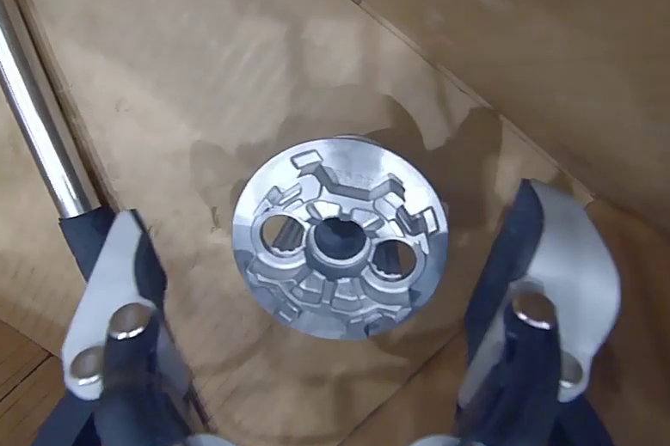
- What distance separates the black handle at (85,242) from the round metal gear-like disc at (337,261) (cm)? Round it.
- 12 centimeters.
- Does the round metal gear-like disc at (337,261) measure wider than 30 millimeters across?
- Yes.
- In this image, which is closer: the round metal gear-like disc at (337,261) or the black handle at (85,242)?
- The round metal gear-like disc.
